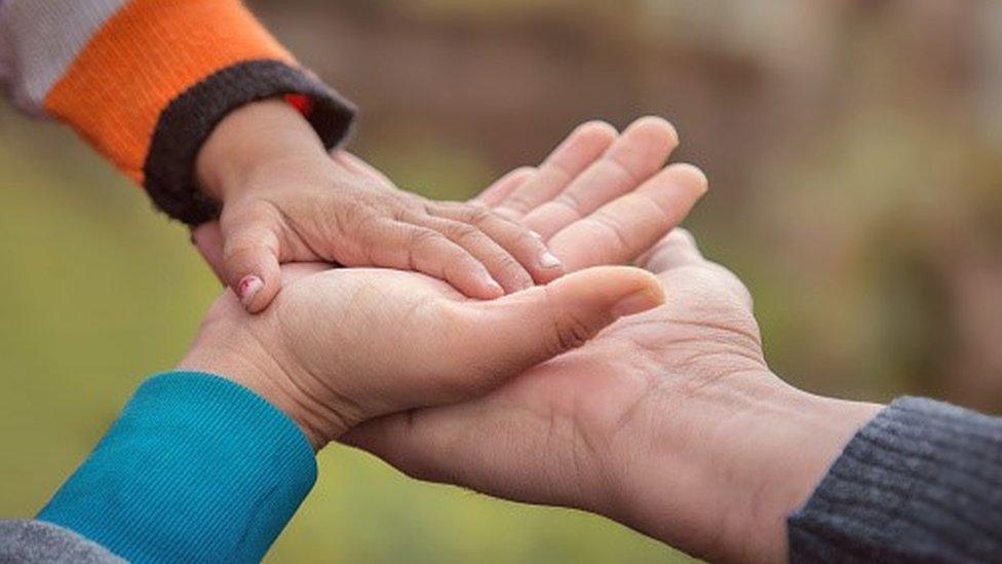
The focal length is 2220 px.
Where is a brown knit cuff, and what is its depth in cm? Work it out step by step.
Location: (210, 110)
Endpoints: (145, 176), (315, 79)
Apparent size = √((315 - 145)² + (176 - 79)²) = 196 px
True size ≈ 6.5 cm
Depth = focal length × true size / apparent size = 2220 × 6.5 / 196 = 73.6 cm
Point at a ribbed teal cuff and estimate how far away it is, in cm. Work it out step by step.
Location: (190, 475)
Endpoints: (38, 516), (311, 448)
Apparent size = √((311 - 38)² + (516 - 448)²) = 281 px
True size ≈ 7.8 cm
Depth = focal length × true size / apparent size = 2220 × 7.8 / 281 = 61.6 cm
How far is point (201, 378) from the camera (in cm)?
63.4
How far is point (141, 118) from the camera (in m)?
0.738
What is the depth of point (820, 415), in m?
0.582
